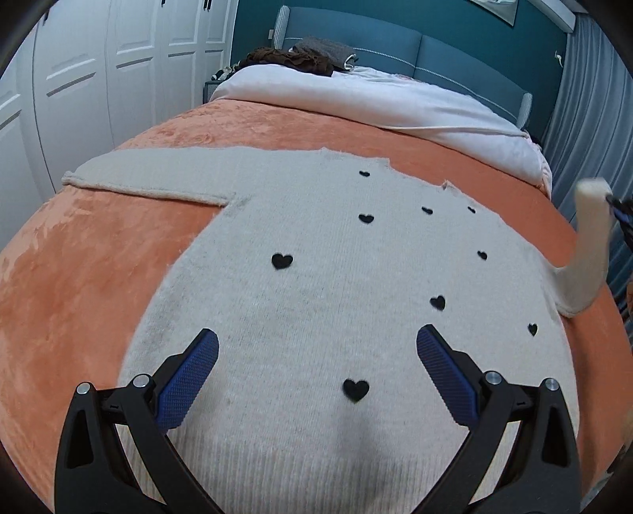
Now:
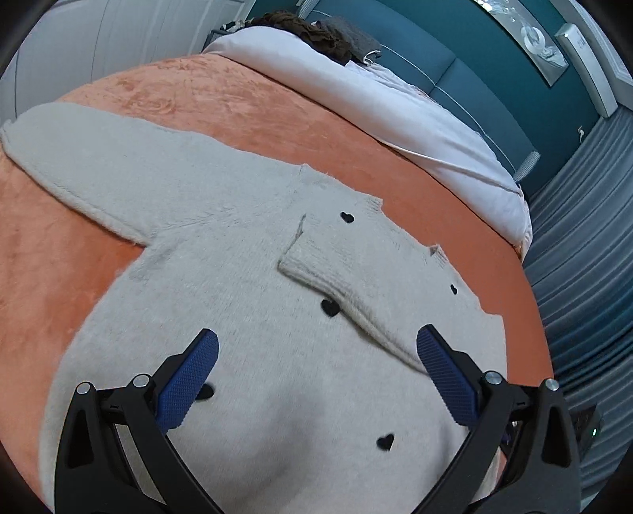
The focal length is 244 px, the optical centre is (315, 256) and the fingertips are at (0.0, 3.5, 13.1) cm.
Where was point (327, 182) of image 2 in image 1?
[343, 155]
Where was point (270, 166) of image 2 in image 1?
[298, 154]
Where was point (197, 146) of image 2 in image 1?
[243, 153]
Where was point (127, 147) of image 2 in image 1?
[193, 162]
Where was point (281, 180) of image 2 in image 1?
[308, 159]
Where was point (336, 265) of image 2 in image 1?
[362, 198]
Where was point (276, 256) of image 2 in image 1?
[317, 199]
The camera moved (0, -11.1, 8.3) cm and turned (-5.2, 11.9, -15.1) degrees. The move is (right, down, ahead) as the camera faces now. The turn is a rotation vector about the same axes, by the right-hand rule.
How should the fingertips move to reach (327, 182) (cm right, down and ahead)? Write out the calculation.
Same point in image 1: (343, 155)
Lens distortion: too large to triangulate
Depth by eye ≈ 32.6 cm
Right of the camera ≈ 1.6 cm
Down from the camera ≈ -10.3 cm
Offset = (right, down, depth) − fingertips = (1.6, -10.3, 32.6) − (0.0, 3.5, 13.1) = (1.6, -13.8, 19.5) cm
Between the fingers? no
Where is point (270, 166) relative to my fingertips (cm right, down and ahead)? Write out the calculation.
Same point in image 1: (298, 154)
Lens distortion: too large to triangulate
Depth by eye ≈ 28.4 cm
Right of the camera ≈ -5.6 cm
Down from the camera ≈ -11.2 cm
Offset = (right, down, depth) − fingertips = (-5.6, -11.2, 28.4) − (0.0, 3.5, 13.1) = (-5.6, -14.7, 15.3) cm
Between the fingers? no
